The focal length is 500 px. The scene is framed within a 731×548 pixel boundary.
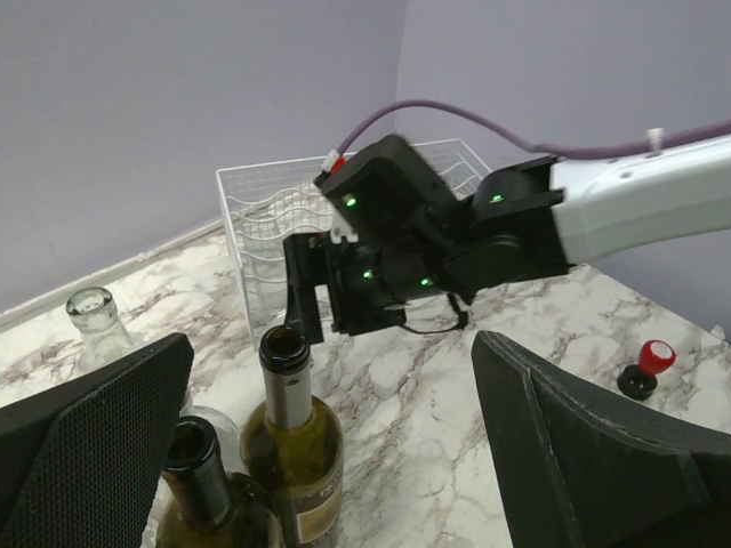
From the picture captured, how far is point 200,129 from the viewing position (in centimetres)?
72.1

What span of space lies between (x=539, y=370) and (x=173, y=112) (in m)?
0.69

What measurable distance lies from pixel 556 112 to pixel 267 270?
0.51m

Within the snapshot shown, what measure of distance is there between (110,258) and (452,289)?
57.4 centimetres

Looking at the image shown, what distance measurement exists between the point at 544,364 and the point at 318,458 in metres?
0.25

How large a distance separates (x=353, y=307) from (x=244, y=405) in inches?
8.64

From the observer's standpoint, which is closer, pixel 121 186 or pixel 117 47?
pixel 117 47

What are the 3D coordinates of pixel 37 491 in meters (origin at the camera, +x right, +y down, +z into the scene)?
(-0.051, 0.033, 0.074)

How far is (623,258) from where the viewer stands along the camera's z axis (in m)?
0.81

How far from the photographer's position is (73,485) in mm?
84

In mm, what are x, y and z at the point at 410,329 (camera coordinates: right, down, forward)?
(61, 75, 671)

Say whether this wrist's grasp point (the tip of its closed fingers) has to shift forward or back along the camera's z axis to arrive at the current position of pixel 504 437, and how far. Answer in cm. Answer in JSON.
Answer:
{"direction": "back", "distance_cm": 2.6}

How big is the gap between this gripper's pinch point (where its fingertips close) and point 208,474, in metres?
0.13

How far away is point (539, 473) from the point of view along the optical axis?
0.10 m

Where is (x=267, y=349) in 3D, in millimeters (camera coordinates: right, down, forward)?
(-54, 42, 272)

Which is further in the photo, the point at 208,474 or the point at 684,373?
the point at 684,373

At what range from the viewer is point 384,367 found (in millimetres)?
621

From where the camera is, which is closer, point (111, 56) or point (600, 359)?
point (111, 56)

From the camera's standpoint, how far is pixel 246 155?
806mm

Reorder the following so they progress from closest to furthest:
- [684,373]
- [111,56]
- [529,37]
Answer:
1. [111,56]
2. [684,373]
3. [529,37]

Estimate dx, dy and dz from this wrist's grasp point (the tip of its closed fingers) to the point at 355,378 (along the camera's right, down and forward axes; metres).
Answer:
(-0.002, 0.108, 0.458)

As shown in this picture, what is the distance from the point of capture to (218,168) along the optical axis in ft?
2.56

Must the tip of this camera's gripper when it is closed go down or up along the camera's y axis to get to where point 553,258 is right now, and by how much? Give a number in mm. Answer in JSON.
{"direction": "up", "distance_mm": 31}

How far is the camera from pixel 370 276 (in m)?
0.41

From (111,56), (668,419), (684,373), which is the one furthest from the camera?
(684,373)

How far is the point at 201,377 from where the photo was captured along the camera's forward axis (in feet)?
1.94

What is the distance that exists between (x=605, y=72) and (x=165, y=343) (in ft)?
2.44
